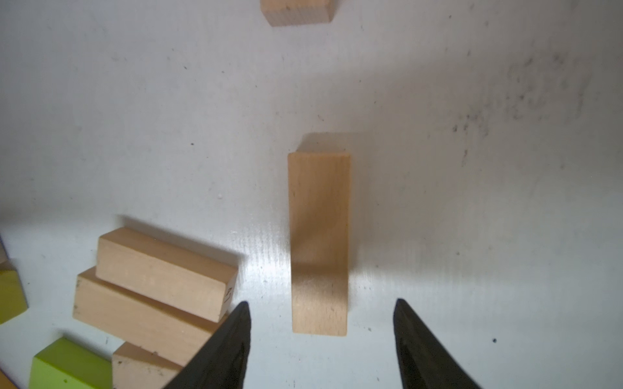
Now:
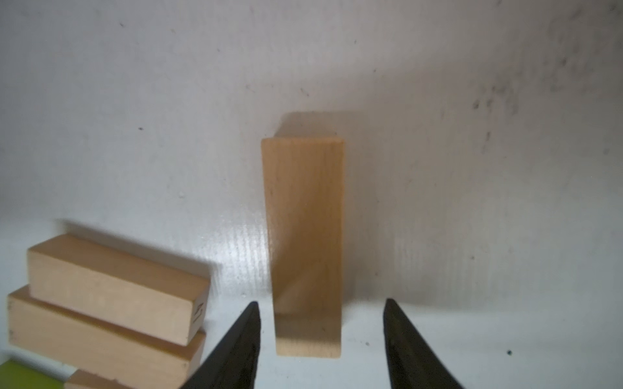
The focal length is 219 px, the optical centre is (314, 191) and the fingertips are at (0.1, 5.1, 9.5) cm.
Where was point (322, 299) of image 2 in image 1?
[331, 285]
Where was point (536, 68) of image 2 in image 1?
[500, 101]
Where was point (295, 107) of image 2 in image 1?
[313, 129]
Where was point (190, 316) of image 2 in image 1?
[223, 296]
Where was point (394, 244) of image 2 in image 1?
[392, 240]
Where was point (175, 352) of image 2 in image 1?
[207, 328]
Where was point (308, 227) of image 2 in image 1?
[322, 222]
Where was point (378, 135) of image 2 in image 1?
[378, 151]
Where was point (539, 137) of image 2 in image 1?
[507, 155]
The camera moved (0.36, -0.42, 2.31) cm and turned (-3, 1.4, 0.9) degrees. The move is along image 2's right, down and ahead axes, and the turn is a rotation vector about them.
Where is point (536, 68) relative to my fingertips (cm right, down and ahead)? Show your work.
In image 1: (500, 101)
Lens distortion: small
Corrected for the turn = (500, 101) rotated by (3, -1.4, -0.9) degrees = (494, 86)
Disparity in x = 494 - 536 = -42 px
Pixels from centre = 494 - 314 = 180 px
Depth = (focal length * move right - pixels from centre * move ahead) / disparity = (219 * 0.36 - 180 * 2.31) / (-42) = (78.84 - 415.8) / (-42) = -336.96 / (-42) = 8.0 cm
Right of the camera: about 8.1 cm
Down from the camera: about -4.2 cm
From the fingertips = (right, down, depth) - fingertips = (8.1, -4.2, 8.0) - (0.1, 5.1, 9.5) = (8.0, -9.3, -1.5) cm
Would closing now pinch that exact spot? no
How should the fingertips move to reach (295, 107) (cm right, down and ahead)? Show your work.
In image 1: (313, 129)
Lens distortion: small
Corrected for the turn = (313, 129) rotated by (3, -1.4, -0.9) degrees = (307, 116)
Disparity in x = 307 - 295 = 12 px
Pixels from centre = 307 - 314 = -7 px
Depth = (focal length * move right - pixels from centre * move ahead) / disparity = (219 * 0.36 - (-7) * 2.31) / 12 = (78.84 - (-16.17)) / 12 = 95.01 / 12 = 7.9 cm
Right of the camera: about -0.7 cm
Down from the camera: about -2.8 cm
From the fingertips = (right, down, depth) - fingertips = (-0.7, -2.8, 7.9) - (0.1, 5.1, 9.5) = (-0.8, -7.9, -1.6) cm
Would closing now pinch that exact spot? no
